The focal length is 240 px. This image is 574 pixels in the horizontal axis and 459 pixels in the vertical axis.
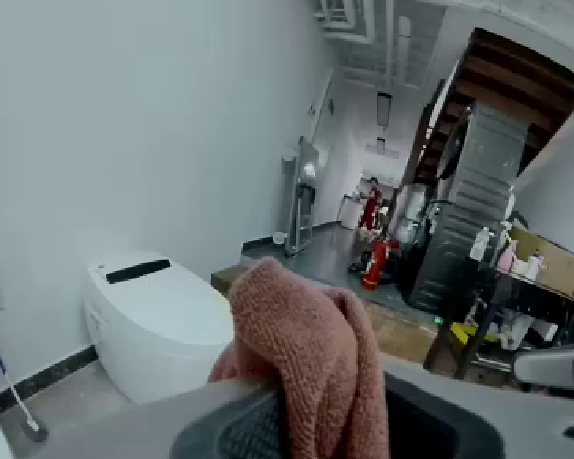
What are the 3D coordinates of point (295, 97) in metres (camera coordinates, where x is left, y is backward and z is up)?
(-0.047, -2.047, 1.199)

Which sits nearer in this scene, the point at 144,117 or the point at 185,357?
the point at 185,357

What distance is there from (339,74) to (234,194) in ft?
7.693

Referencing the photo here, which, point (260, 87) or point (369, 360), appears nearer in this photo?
point (369, 360)

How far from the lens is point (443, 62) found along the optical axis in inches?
75.37

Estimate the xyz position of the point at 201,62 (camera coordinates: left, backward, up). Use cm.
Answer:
(45.4, -108.5, 83.8)

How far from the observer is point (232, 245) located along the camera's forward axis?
1886mm

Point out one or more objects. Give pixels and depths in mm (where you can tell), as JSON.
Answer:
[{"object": "white toilet", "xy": [155, 320], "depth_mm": 692}, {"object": "toilet brush", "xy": [14, 391]}, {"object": "cloth", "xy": [317, 382], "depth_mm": 70}]

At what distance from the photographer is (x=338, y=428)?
0.070m

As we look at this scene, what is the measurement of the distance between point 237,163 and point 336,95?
2138 mm

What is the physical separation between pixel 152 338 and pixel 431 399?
2.636 feet

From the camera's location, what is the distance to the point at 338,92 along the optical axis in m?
3.007

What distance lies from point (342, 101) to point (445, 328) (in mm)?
3323

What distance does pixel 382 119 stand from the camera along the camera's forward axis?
380.9cm

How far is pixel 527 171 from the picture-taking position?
6.871ft

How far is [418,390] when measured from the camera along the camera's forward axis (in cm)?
6.5

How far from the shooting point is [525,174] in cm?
211.4
